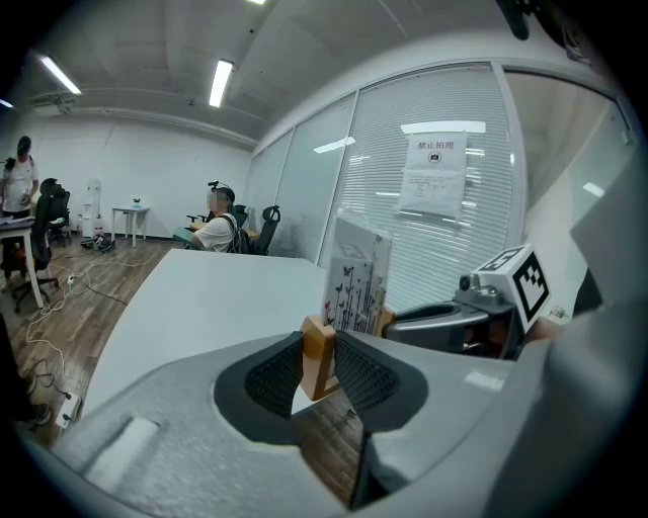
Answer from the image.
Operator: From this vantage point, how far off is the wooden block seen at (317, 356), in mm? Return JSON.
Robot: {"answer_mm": 105}
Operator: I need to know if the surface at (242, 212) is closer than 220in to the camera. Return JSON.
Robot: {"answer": true}
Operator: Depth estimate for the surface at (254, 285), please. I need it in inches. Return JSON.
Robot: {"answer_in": 25}
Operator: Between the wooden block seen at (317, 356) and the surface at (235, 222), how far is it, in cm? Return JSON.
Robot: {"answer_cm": 146}
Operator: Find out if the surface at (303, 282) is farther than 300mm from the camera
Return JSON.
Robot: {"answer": true}
